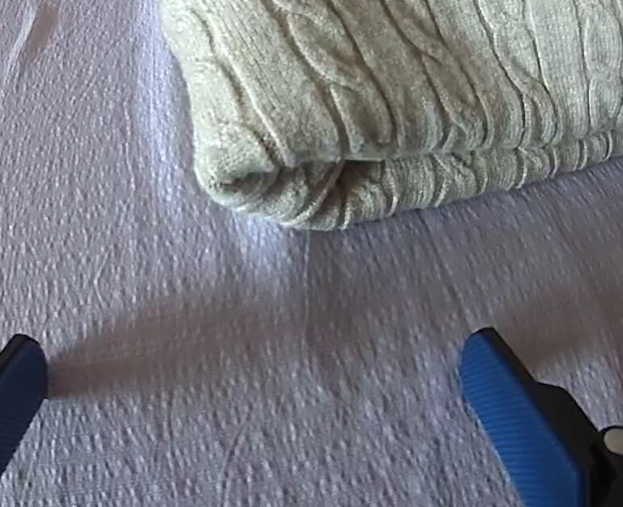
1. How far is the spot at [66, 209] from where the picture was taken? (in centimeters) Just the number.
12.1
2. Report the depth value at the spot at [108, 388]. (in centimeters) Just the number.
10.1
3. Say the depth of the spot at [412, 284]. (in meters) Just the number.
0.121
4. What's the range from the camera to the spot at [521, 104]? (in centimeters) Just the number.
11.7
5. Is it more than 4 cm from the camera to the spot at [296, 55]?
yes
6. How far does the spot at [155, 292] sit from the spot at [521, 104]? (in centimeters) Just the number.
10.3
